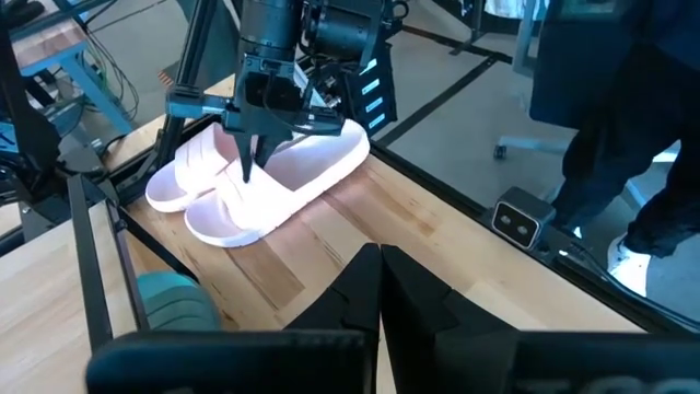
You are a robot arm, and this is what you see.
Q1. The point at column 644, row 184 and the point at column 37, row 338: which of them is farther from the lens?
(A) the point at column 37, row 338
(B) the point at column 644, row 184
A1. B

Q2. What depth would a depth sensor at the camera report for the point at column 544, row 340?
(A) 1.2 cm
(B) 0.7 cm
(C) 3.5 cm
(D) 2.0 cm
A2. C

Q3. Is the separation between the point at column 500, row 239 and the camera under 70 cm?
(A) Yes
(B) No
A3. A

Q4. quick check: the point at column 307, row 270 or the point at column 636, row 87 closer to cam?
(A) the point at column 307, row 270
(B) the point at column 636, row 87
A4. A

